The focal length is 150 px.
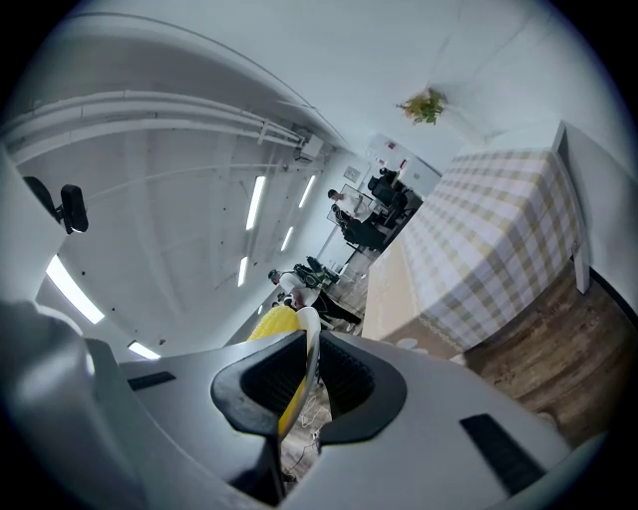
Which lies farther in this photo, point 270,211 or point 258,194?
point 270,211

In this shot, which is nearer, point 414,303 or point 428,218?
point 414,303

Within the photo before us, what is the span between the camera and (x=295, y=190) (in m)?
4.988

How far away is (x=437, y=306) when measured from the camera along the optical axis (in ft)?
1.011

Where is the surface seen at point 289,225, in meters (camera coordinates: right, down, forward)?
(-0.983, -1.123, 5.512)

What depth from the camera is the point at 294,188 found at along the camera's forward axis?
491.3 cm

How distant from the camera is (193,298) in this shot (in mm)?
3608

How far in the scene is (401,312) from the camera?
16.36 inches

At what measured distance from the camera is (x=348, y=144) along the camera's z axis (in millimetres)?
3225

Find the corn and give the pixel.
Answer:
(271, 324)

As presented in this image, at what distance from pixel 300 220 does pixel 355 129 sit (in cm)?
394.1

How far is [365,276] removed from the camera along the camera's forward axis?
352.1cm

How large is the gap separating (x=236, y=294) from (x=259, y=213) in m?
3.065

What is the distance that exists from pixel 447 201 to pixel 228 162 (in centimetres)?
327.1

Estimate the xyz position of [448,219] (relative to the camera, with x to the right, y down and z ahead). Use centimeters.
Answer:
(45.8, -12.5, 41.6)

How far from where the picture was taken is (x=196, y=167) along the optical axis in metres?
1.451

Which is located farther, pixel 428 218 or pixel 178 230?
pixel 178 230

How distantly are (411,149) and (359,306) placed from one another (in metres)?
2.549
